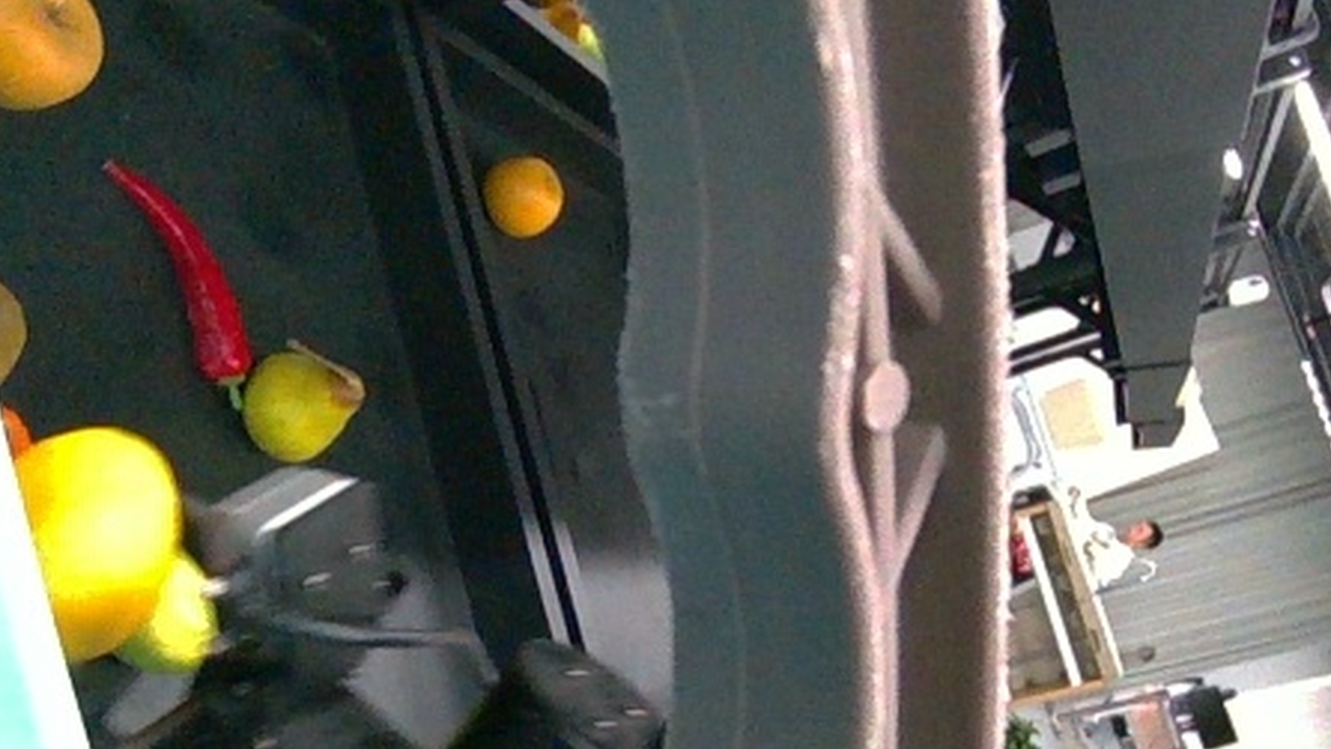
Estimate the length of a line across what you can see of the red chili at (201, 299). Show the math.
Physical size ≈ 13.9 cm
Endpoints: (142, 173), (238, 378)
Size in the image = √((238 − 142)² + (378 − 173)²) = 226 px
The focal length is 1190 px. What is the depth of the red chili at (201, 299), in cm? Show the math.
Depth = focal length × physical size / size in the image = 1190 × 13.9 / 226 = 73.2 cm
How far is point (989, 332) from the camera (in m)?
0.066
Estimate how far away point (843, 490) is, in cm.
6.2
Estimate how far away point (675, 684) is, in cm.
6.7
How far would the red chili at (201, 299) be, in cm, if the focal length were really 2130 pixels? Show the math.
Depth = focal length × physical size / size in the image = 2130 × 13.9 / 226 = 131.0 cm
